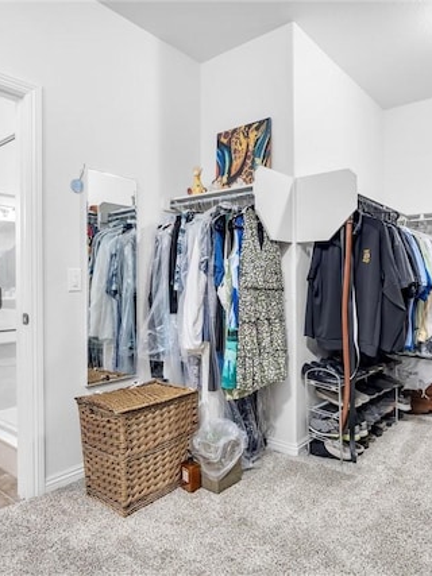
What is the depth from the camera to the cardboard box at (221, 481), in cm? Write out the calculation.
Opposite edges: (201, 483), (243, 472)
True size across the line of sight: about 21.8 cm
Size in the image = sqrt((243 - 201)^2 + (483 - 472)^2) = 43 px
Focal length: about 420 px
Depth = focal length * true size / size in the image = 420 * 21.8 / 43 = 212.9 cm
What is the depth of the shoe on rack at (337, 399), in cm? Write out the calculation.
Opposite edges: (314, 394), (369, 400)
True size across the line of sight: about 33.8 cm
Size in the image = sqrt((369 - 314)^2 + (400 - 394)^2) = 55 px
Depth = focal length * true size / size in the image = 420 * 33.8 / 55 = 258.1 cm
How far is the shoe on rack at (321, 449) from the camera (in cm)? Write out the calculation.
Opposite edges: (308, 448), (338, 457)
True size across the line of sight: about 19.1 cm
Size in the image = sqrt((338 - 308)^2 + (457 - 448)^2) = 31 px
Depth = focal length * true size / size in the image = 420 * 19.1 / 31 = 258.8 cm
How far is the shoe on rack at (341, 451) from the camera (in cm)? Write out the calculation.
Opposite edges: (323, 442), (363, 452)
True size across the line of sight: about 24.3 cm
Size in the image = sqrt((363 - 323)^2 + (452 - 442)^2) = 41 px
Depth = focal length * true size / size in the image = 420 * 24.3 / 41 = 248.9 cm
